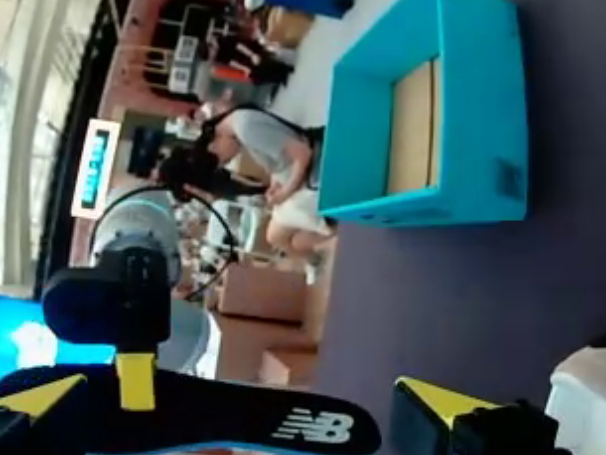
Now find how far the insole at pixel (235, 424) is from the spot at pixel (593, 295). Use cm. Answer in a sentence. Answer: The estimated distance from the insole at pixel (235, 424) to the spot at pixel (593, 295) is 35.2 cm.
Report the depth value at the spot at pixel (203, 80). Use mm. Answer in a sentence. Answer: From the viewpoint of this photo, the spot at pixel (203, 80) is 5109 mm away.
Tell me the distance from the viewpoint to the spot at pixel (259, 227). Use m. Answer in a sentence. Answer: From the viewpoint of this photo, the spot at pixel (259, 227) is 3.721 m away.
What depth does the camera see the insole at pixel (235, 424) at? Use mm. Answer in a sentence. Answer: The insole at pixel (235, 424) lies at roughly 233 mm from the camera.
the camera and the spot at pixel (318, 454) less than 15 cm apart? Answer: nope
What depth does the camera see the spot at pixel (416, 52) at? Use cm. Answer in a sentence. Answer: The range from the camera to the spot at pixel (416, 52) is 65.6 cm.
